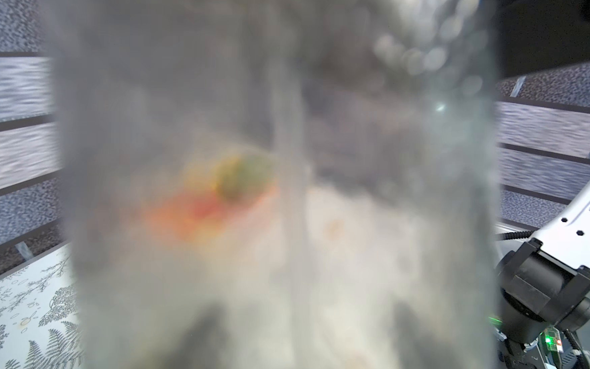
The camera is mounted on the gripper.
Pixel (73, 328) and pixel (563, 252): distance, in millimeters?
631 mm.

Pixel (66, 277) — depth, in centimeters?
40 cm.

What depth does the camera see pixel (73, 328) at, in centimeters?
33 cm.

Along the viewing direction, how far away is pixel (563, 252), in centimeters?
24 cm.

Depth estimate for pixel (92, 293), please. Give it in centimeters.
36 cm.

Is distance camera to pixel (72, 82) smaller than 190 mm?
No.

